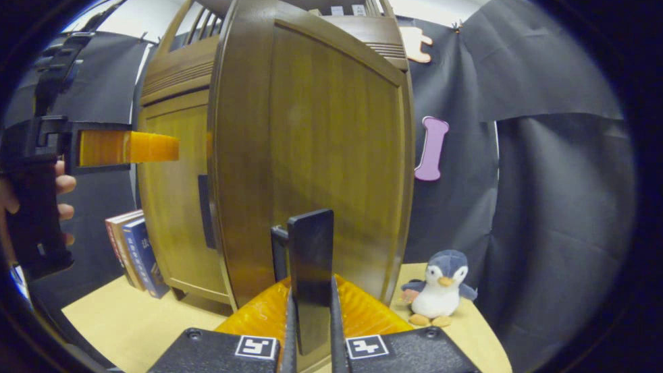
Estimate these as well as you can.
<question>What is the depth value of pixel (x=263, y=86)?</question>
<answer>13.5 cm.</answer>
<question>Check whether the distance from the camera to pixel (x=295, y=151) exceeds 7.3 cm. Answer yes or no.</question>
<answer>Yes.</answer>
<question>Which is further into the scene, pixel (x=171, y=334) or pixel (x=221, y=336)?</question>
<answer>Pixel (x=171, y=334).</answer>
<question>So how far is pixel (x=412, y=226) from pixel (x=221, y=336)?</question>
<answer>98.2 cm.</answer>
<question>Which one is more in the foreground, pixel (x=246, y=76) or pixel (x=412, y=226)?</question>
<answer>Pixel (x=246, y=76).</answer>
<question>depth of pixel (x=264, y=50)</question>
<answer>12.7 cm.</answer>
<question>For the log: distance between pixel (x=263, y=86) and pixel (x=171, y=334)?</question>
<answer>64.8 cm.</answer>
